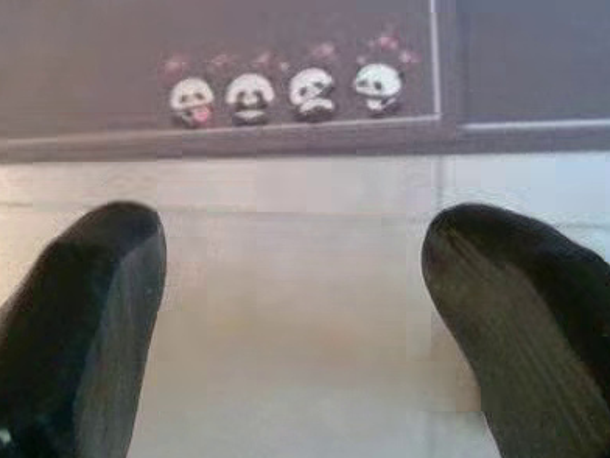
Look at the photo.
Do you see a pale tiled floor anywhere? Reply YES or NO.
YES
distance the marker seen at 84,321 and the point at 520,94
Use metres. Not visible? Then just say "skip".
skip
